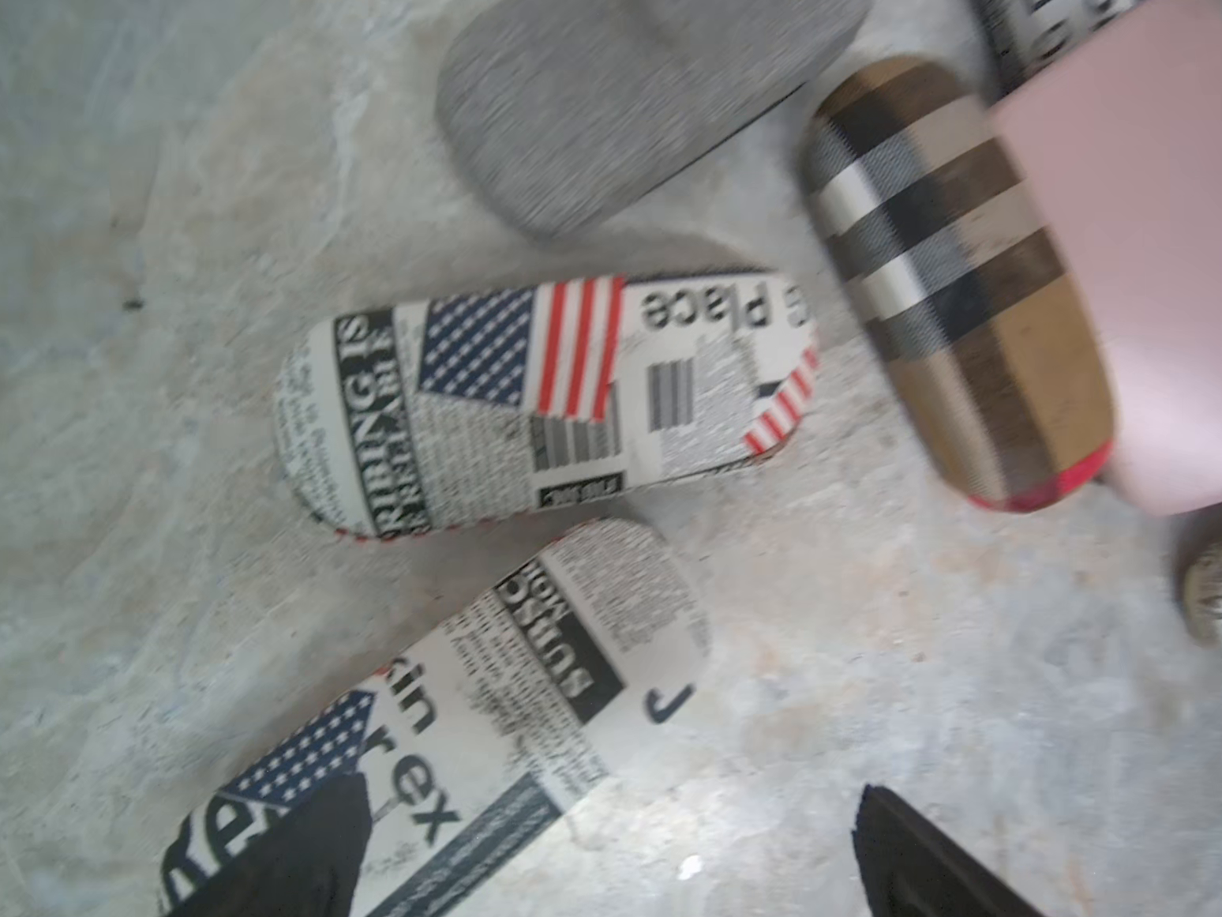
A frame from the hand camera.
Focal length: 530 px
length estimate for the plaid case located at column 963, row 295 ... 15 cm
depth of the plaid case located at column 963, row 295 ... 17 cm
